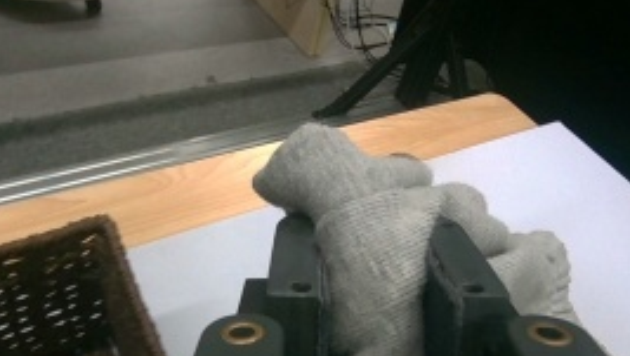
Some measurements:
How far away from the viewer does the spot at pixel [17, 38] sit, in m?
1.632 metres

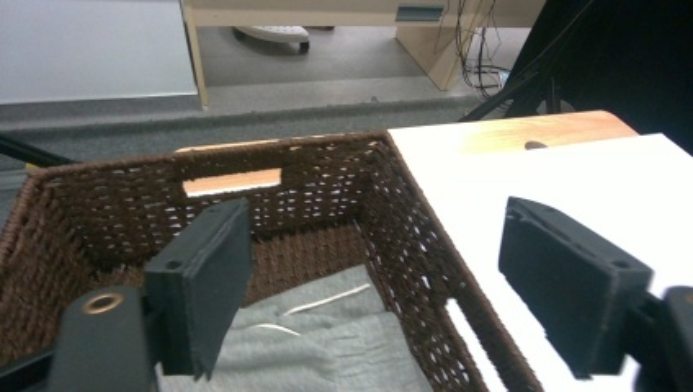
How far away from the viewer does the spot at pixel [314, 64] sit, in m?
1.837 metres

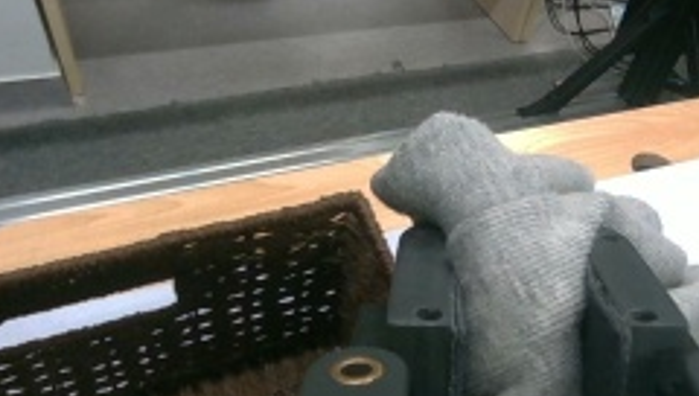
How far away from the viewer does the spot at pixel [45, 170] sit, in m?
1.381 metres

